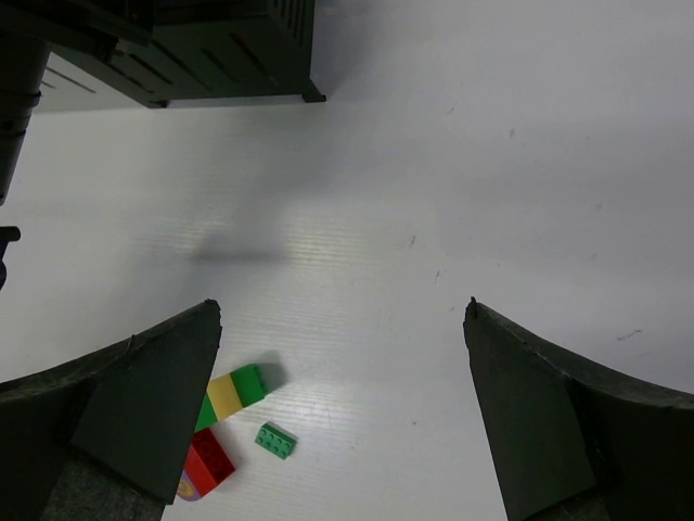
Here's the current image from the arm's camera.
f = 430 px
<question>Camera's-eye view: which sideways move, left or right, would risk hitting the small green brick at (274, 440)?</question>
<answer>Left</answer>
<question>During a right-to-left gripper sweep in the camera's view, is the red brick at (205, 461) reached before or after the gripper's present spot?</question>
<answer>After</answer>
